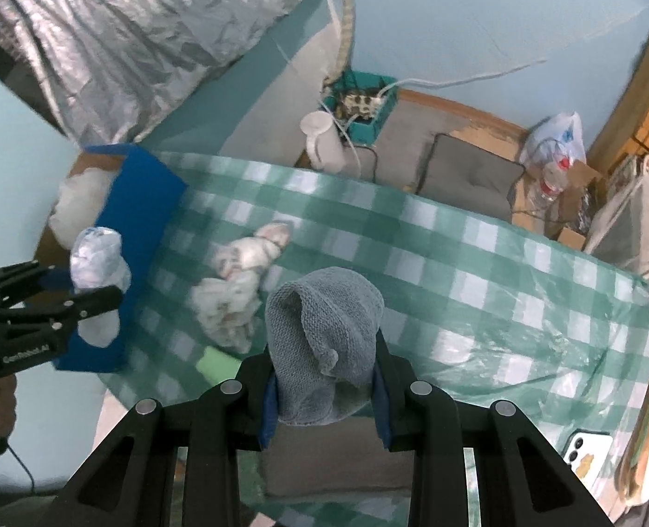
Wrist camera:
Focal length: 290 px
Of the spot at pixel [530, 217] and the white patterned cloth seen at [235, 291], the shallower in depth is the white patterned cloth seen at [235, 291].
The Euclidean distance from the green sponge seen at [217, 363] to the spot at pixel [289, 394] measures 21.2 cm.
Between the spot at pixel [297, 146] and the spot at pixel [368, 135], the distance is 29.9 cm.
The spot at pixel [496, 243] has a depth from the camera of 25.0 cm.
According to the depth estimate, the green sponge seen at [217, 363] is 27.1 cm from the camera.
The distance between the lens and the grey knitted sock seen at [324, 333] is 9.3 cm.
